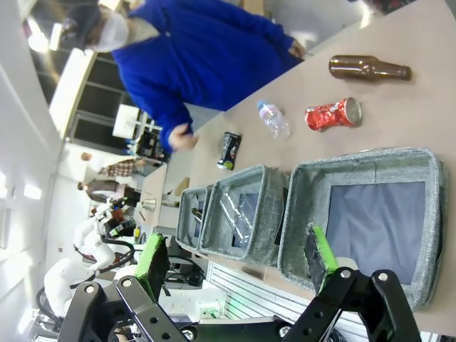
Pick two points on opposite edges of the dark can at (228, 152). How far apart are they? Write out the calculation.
Actual size ≈ 12.7 cm
Edge pixels: (224, 169), (233, 133)
Size in pixels = √((233 - 224)² + (169 - 133)²) = 37 px
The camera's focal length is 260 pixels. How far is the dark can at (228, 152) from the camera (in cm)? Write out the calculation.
Depth = focal length · actual size / size in pixels = 260 · 12.7 / 37 = 89.2 cm
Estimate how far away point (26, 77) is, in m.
2.317
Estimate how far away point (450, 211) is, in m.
0.276
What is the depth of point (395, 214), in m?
0.356
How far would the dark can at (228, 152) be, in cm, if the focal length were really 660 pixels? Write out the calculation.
Depth = focal length · actual size / size in pixels = 660 · 12.7 / 37 = 226.5 cm
